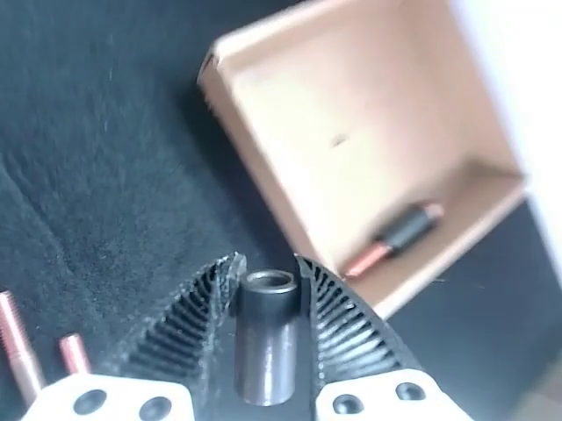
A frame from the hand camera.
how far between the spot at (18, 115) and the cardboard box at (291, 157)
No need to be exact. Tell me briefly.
Close to 6 in.
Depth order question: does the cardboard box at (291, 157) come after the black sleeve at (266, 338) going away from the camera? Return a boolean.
True
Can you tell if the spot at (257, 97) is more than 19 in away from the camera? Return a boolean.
False
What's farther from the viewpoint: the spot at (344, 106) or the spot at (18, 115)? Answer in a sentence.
That would be the spot at (344, 106).
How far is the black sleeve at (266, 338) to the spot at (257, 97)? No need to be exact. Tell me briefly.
About 7 in apart.
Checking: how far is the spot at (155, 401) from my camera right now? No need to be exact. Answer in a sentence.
The camera is 3 in from the spot at (155, 401).
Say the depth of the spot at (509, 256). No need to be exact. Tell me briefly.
Close to 14 in.
